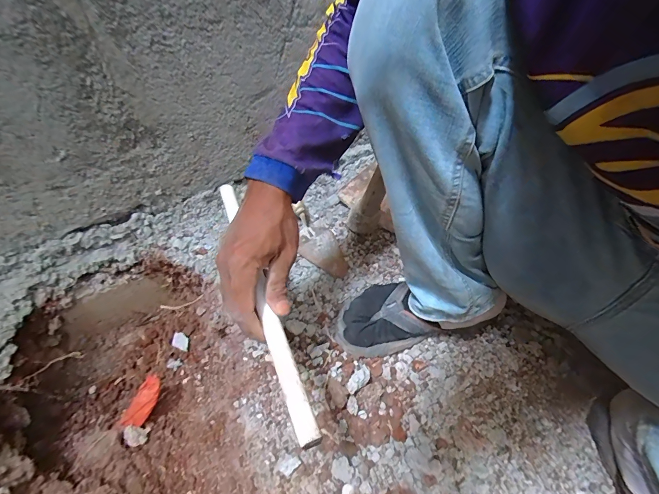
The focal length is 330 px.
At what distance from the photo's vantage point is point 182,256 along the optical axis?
615 mm

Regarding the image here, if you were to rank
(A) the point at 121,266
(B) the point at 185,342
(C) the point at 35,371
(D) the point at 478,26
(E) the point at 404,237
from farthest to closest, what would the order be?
(B) the point at 185,342 → (A) the point at 121,266 → (C) the point at 35,371 → (E) the point at 404,237 → (D) the point at 478,26

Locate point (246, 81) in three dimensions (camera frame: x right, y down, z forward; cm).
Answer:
(-14.1, -28.2, 56.9)

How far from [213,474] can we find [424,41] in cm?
57.3

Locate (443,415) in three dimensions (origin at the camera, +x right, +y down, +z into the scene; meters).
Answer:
(0.152, 0.226, 0.448)

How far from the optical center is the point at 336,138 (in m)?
0.370

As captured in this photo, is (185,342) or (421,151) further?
(185,342)

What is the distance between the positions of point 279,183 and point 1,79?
1.169 ft

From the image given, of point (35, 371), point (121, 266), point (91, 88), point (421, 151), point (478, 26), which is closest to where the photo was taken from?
point (478, 26)

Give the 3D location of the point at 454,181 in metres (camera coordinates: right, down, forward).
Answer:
(0.106, -0.055, 0.282)

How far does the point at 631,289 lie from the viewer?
0.304 metres

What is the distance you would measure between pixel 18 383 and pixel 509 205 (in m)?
0.676

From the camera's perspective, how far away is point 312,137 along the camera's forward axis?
35.2 cm

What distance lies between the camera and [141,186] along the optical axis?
1.883 ft

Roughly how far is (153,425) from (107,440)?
61mm

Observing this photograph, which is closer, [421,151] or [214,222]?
[421,151]

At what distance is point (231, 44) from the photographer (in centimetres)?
51.8

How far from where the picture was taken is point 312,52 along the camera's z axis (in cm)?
36.5

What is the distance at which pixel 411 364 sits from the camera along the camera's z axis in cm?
48.9

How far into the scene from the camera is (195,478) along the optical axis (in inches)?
19.00

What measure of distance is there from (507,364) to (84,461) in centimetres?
62.0

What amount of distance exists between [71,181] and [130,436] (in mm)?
397

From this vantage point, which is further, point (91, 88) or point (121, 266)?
point (121, 266)
